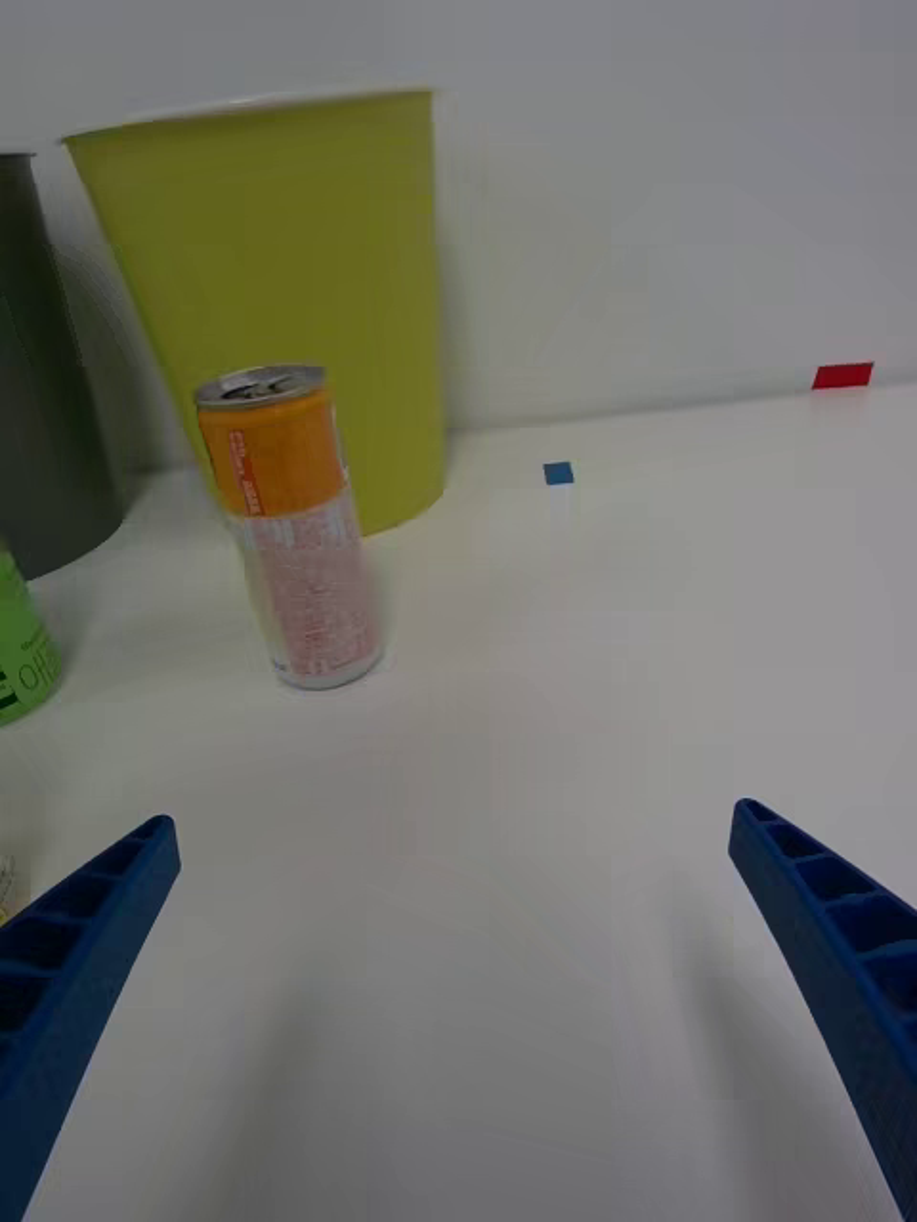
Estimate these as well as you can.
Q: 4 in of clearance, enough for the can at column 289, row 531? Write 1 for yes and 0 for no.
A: 1
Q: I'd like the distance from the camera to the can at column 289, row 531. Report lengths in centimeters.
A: 29.4 cm.
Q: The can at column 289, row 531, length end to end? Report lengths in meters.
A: 0.139 m.
